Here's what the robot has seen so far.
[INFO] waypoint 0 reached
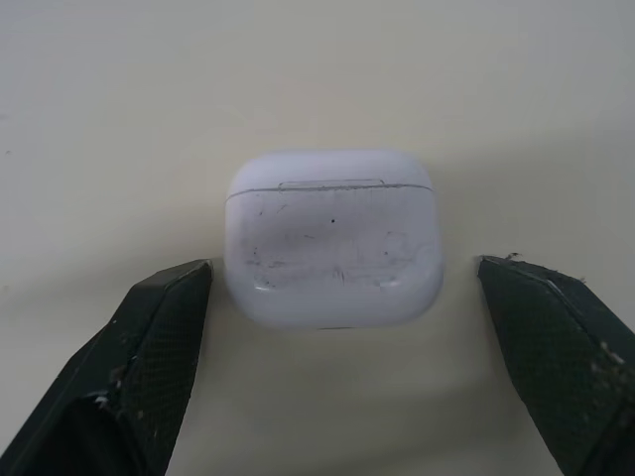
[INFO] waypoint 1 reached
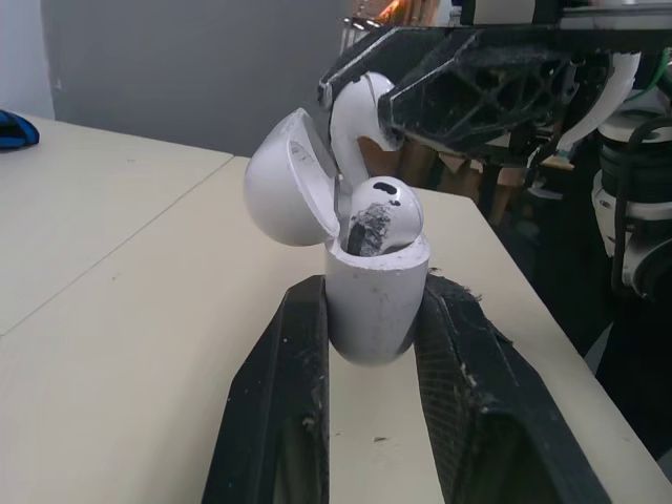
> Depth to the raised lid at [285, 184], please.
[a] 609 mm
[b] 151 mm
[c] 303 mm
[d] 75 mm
[d] 75 mm
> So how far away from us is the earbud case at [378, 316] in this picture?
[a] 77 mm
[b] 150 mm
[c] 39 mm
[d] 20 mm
[a] 77 mm
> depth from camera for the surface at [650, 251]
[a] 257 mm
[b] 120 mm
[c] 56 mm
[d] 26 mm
[a] 257 mm
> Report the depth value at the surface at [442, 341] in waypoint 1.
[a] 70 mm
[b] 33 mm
[a] 70 mm
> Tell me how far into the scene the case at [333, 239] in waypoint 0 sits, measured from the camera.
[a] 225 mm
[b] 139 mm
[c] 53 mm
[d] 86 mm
[d] 86 mm
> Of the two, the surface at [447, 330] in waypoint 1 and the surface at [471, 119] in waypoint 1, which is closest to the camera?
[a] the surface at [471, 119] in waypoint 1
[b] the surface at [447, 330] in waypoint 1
[b] the surface at [447, 330] in waypoint 1
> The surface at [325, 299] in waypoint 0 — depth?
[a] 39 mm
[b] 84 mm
[b] 84 mm
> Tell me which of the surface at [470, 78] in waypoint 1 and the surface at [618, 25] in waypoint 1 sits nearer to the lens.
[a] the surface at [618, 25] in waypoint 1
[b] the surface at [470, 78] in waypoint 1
[b] the surface at [470, 78] in waypoint 1
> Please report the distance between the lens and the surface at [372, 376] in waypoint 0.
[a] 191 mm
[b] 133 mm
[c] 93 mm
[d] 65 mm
[c] 93 mm
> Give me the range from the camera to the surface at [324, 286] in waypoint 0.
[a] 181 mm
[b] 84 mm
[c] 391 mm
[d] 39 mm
[b] 84 mm
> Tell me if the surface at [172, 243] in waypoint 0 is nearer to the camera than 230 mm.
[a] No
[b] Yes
[b] Yes
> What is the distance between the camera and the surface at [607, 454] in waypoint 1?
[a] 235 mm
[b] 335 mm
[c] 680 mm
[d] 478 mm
[a] 235 mm
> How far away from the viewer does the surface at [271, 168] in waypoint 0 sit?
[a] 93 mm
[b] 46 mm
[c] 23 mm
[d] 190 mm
[a] 93 mm
